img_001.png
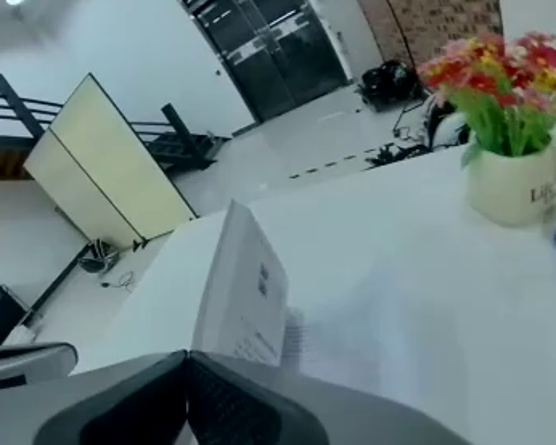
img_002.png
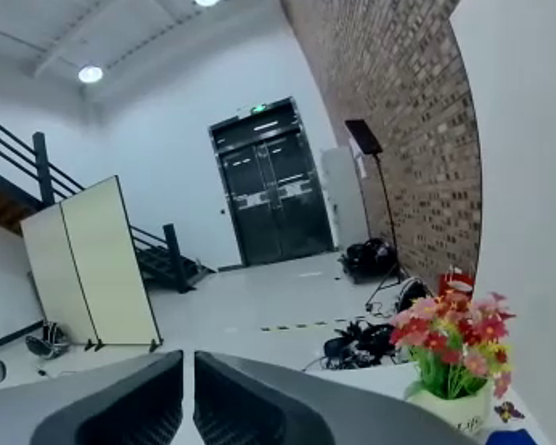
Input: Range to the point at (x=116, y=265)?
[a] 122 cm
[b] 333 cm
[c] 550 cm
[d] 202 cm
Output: d
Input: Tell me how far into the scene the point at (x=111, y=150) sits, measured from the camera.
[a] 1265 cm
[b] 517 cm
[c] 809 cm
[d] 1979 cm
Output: b
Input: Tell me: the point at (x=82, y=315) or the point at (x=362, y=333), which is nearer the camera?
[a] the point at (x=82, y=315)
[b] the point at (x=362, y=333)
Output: b
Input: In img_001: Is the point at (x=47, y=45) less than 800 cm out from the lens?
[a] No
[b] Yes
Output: b
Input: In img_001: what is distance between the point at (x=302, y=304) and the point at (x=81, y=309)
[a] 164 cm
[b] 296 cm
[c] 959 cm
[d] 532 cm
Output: b
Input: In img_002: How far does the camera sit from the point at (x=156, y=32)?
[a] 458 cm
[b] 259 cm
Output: a
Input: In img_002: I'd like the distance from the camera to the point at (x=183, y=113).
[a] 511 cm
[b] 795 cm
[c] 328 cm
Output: a
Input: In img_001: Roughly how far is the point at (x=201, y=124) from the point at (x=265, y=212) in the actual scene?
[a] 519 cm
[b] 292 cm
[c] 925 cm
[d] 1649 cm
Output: a
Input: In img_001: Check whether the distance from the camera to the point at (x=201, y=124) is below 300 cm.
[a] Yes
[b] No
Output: b
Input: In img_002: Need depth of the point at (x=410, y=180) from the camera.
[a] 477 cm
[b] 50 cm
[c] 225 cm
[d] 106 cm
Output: c
